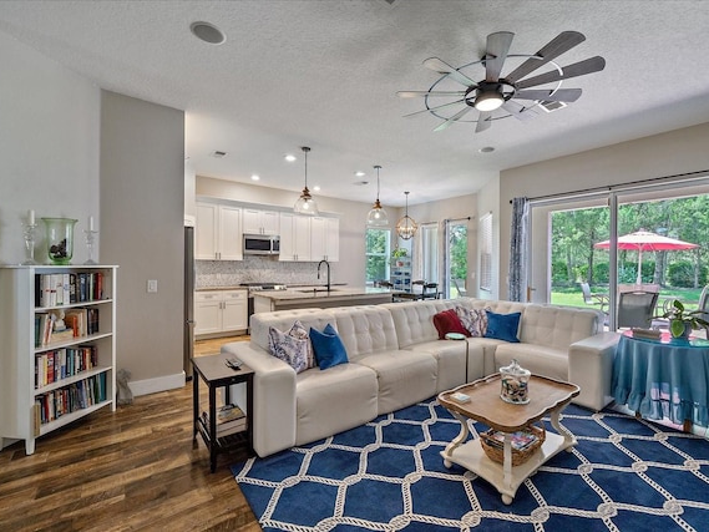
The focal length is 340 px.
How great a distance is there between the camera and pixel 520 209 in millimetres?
5413

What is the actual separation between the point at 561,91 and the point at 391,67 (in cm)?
129

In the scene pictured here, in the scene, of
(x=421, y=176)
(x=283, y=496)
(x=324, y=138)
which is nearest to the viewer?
(x=283, y=496)

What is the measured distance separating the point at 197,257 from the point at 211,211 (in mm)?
879

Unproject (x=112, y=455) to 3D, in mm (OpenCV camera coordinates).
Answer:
(-1682, 1325, 2462)

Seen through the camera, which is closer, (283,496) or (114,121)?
(283,496)

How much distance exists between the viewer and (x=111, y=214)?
11.2ft

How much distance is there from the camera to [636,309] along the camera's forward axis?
410cm

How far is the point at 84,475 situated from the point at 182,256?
2.13 meters

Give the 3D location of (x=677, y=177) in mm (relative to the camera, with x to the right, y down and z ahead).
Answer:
(3823, -1047, 3833)

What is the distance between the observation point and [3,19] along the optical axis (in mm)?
2390

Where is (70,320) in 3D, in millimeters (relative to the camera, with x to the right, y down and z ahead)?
(-2328, 451, 2914)

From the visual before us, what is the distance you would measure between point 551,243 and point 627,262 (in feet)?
3.60

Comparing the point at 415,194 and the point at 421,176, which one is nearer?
the point at 421,176

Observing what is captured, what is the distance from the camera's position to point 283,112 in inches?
143

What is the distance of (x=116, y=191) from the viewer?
3435 mm

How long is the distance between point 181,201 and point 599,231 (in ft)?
18.0

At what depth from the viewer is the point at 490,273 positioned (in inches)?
268

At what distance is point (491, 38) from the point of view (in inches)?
77.1

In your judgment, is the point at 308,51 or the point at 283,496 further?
the point at 308,51

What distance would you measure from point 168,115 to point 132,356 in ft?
8.25

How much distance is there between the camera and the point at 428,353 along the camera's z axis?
3.36 meters

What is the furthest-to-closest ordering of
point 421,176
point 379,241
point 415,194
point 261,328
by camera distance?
point 379,241, point 415,194, point 421,176, point 261,328
